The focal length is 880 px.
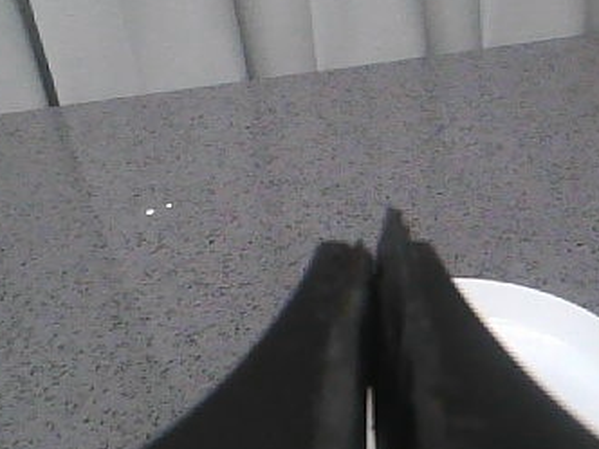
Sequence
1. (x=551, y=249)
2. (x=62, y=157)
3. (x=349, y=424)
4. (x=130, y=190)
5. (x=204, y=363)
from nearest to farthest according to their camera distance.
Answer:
1. (x=349, y=424)
2. (x=204, y=363)
3. (x=551, y=249)
4. (x=130, y=190)
5. (x=62, y=157)

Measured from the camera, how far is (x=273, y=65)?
712mm

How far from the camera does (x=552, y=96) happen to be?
0.60 metres

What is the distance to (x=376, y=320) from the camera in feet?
0.35

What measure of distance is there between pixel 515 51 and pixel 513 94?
7.9 cm

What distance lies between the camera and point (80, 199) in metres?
0.58

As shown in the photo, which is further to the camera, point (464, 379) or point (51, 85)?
point (51, 85)

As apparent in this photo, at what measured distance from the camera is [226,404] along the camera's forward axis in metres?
0.08

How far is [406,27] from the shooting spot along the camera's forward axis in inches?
26.82

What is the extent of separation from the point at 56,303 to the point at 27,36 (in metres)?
0.29

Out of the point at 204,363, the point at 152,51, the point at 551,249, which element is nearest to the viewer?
the point at 204,363

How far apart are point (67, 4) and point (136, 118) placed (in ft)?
0.32

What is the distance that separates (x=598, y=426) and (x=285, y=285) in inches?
6.87

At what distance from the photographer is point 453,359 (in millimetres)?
84

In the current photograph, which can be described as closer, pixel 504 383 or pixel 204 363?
pixel 504 383

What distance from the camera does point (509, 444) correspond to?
0.07m

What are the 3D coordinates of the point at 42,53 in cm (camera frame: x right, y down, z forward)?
(-20.3, -13.6, 71.1)

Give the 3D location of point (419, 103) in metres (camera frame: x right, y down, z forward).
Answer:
(0.086, -0.086, 0.625)

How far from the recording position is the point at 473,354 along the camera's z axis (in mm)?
86

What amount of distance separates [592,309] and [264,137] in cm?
27.5

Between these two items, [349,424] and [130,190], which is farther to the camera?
[130,190]

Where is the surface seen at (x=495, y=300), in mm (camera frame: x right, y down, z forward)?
(90, 35, 408)

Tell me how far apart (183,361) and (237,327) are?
3.1 centimetres
